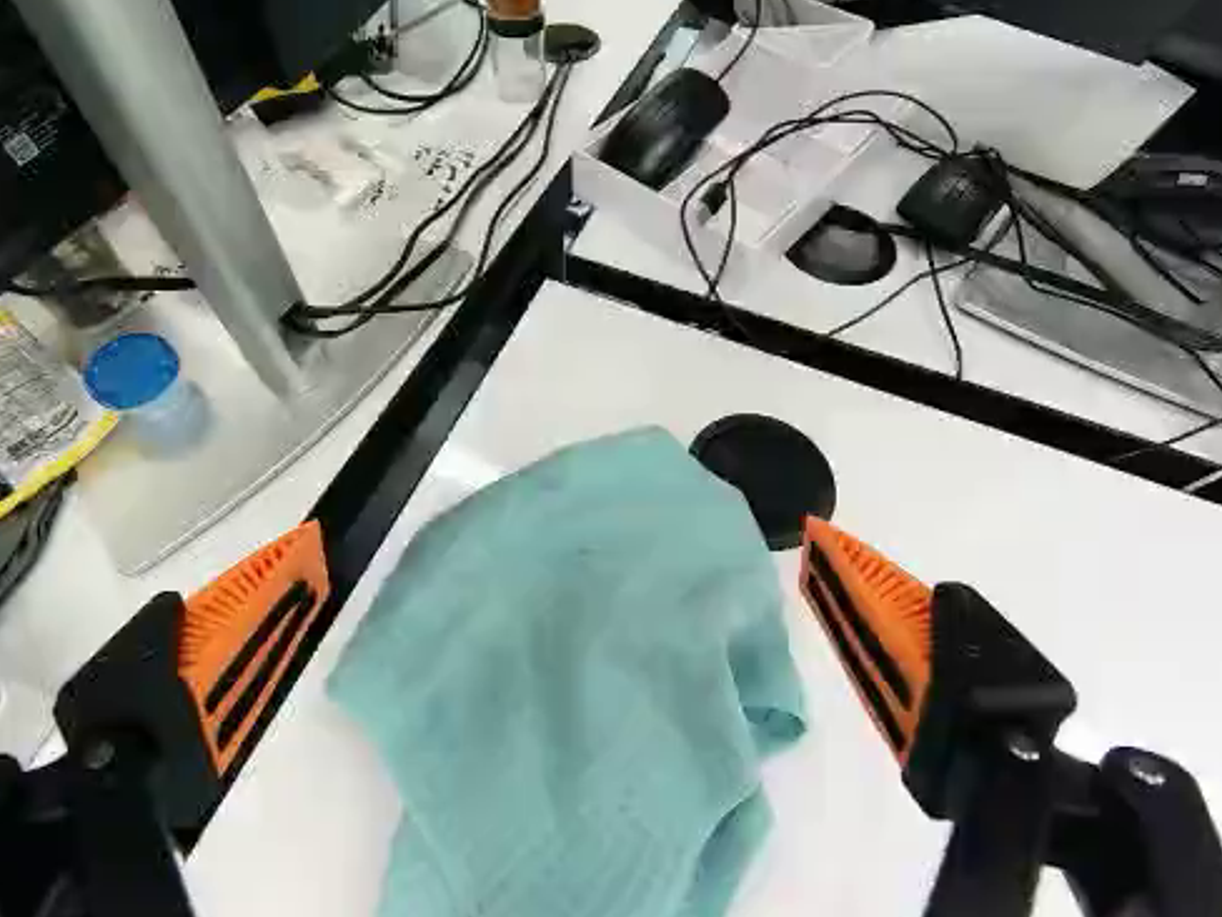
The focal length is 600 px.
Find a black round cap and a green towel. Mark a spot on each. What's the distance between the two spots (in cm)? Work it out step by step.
Black round cap: at (757, 454), depth ≈ 36.7 cm
Green towel: at (569, 680), depth ≈ 25.4 cm
Gap in the image plane ≈ 14.5 cm
Depth gap = 36.7 - 25.4 = 11.3 cm
Distance = √(gap in the image plane² + depth gap²) = √(14.5² + 11.3²) = 18.4 cm
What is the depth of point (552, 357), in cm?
40.3
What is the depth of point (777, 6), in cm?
45.9
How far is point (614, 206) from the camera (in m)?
0.45
